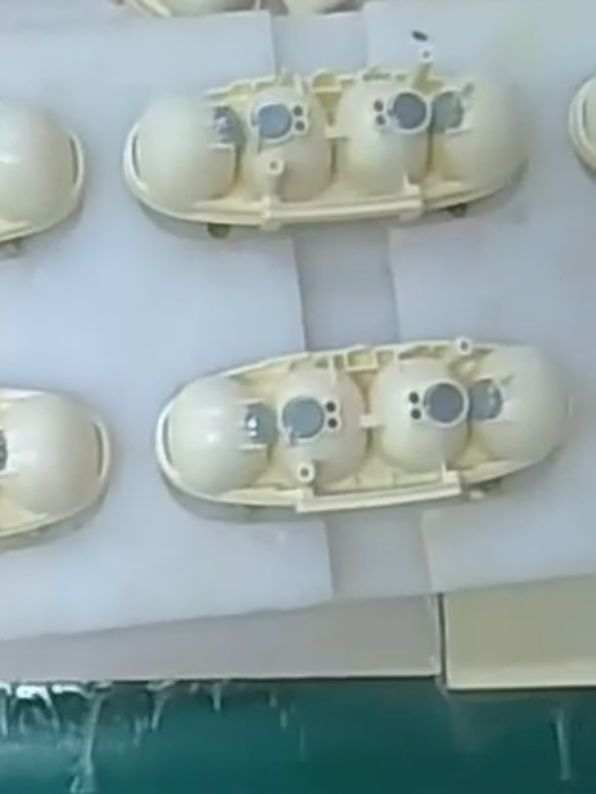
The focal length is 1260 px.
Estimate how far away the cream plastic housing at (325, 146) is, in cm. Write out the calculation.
Edge pixels: (122, 161), (522, 115)
True size ~ 6.4 cm
Apparent size = sqrt((522 - 122)**2 + (161 - 115)**2) = 403 px
Depth = focal length * true size / apparent size = 1260 * 6.4 / 403 = 20.0 cm
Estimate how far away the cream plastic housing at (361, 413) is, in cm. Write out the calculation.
Edge pixels: (156, 447), (567, 408)
True size ~ 6.4 cm
Apparent size = sqrt((567 - 156)**2 + (447 - 408)**2) = 413 px
Depth = focal length * true size / apparent size = 1260 * 6.4 / 413 = 19.5 cm
